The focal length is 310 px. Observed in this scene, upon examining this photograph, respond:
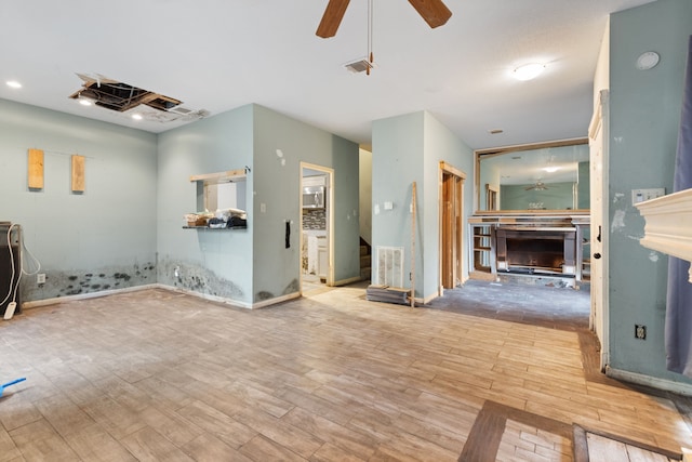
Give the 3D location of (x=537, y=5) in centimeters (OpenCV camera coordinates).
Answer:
(143, -167, 231)

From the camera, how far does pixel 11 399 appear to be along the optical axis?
205cm

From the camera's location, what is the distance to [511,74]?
3336mm

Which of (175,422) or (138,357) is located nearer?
(175,422)

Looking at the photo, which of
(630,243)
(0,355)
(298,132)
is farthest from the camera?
(298,132)

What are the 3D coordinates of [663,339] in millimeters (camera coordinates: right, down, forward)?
(2234, 761, 2186)

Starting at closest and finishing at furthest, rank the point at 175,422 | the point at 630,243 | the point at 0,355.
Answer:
the point at 175,422, the point at 630,243, the point at 0,355

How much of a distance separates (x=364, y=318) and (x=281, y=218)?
1.95m

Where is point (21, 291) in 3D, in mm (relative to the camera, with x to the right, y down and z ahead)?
(-4337, 808, 4145)

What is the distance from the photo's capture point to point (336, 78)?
11.3 feet

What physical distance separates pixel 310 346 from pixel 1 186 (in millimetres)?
4673

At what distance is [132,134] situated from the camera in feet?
17.5

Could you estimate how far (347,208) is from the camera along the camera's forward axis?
607 cm

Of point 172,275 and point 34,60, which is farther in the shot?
point 172,275

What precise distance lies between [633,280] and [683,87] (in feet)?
4.45

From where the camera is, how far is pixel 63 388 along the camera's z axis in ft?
7.15

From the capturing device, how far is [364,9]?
2324 mm

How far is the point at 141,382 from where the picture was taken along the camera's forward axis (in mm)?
2264

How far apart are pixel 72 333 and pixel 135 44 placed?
2954 millimetres

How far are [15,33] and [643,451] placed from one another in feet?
17.1

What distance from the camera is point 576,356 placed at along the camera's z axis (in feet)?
8.86

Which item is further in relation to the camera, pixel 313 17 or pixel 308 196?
pixel 308 196

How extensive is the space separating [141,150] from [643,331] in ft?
22.7
